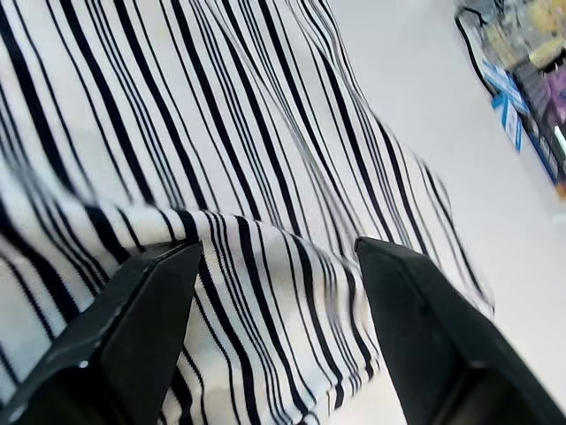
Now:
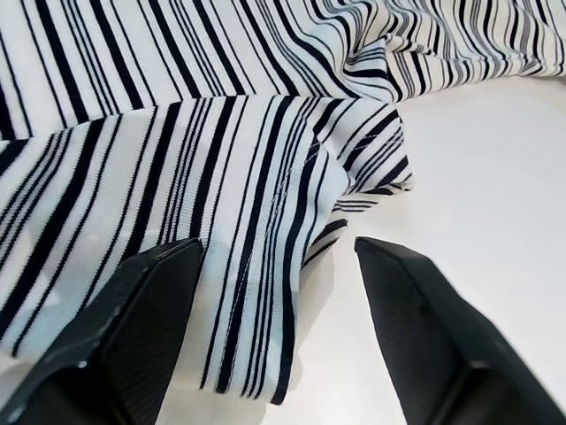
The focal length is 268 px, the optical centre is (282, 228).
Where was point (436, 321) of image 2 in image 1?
on the gripper
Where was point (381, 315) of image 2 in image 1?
on the gripper
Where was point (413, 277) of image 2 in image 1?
on the gripper
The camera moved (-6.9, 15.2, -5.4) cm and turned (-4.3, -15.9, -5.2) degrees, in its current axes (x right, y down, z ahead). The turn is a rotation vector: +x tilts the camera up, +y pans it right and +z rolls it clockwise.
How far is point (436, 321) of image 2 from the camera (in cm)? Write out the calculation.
In image 1: it moves with the camera, so can't triangulate
Estimated depth: about 5.7 cm
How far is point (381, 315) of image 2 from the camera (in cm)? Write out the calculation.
In image 1: it moves with the camera, so can't triangulate
Estimated depth: about 8.2 cm
